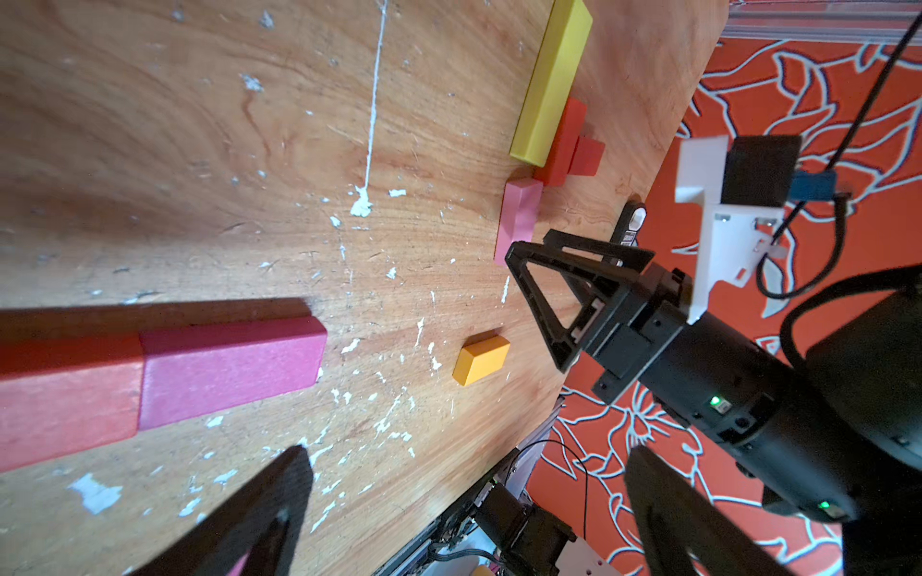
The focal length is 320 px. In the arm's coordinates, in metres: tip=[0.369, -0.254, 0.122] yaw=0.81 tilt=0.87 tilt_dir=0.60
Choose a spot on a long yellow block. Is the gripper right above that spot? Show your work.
Long yellow block: pixel (571, 20)
Spot straight below the gripper: (307, 312)
Error right in the picture: about 0.186 m
Error up in the picture: about 0.099 m
Picture right, in the arm's axes = (cos(yaw), sin(yaw)) = (cos(0.81), sin(0.81)) = (0.689, 0.724)
Picture up, in the arm's axes = (-sin(yaw), cos(yaw)) = (-0.724, 0.689)
Move = error right * picture right + error up * picture up = 0.186 * (0.689, 0.724) + 0.099 * (-0.724, 0.689) = (0.056, 0.203) m
New position = tip + move = (0.369, -0.254) + (0.056, 0.203) = (0.425, -0.051) m
Distance to move = sqrt(0.056^2 + 0.203^2) = 0.211 m
Lined up (within 0.02 m)? 0.211 >= 0.02, so no
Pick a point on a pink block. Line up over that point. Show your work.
Pink block: pixel (219, 366)
Spot straight below the gripper: (307, 312)
Error right in the picture: about -0.037 m
Error up in the picture: about 0.005 m (measured in the arm's xy plane; from this camera angle, the point appears below the landing spot)
Picture right, in the arm's axes = (cos(yaw), sin(yaw)) = (cos(0.81), sin(0.81)) = (0.689, 0.724)
Picture up, in the arm's axes = (-sin(yaw), cos(yaw)) = (-0.724, 0.689)
Move = error right * picture right + error up * picture up = -0.037 * (0.689, 0.724) + 0.005 * (-0.724, 0.689) = (-0.029, -0.023) m
New position = tip + move = (0.369, -0.254) + (-0.029, -0.023) = (0.340, -0.277) m
Distance to move = sqrt((-0.029)^2 + (-0.023)^2) = 0.037 m
Lined up before moving (within 0.02 m)? 0.037 >= 0.02, so no
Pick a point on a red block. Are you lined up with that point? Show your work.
Red block: pixel (88, 394)
Spot straight below the gripper: (307, 312)
Error right in the picture: about -0.064 m
Error up in the picture: about 0.018 m (measured in the arm's xy plane; from this camera angle, the point appears below the landing spot)
Picture right, in the arm's axes = (cos(yaw), sin(yaw)) = (cos(0.81), sin(0.81)) = (0.689, 0.724)
Picture up, in the arm's axes = (-sin(yaw), cos(yaw)) = (-0.724, 0.689)
Move = error right * picture right + error up * picture up = -0.064 * (0.689, 0.724) + 0.018 * (-0.724, 0.689) = (-0.057, -0.034) m
New position = tip + move = (0.369, -0.254) + (-0.057, -0.034) = (0.312, -0.288) m
Distance to move = sqrt((-0.057)^2 + (-0.034)^2) = 0.066 m
Lined up (within 0.02 m)? 0.066 >= 0.02, so no
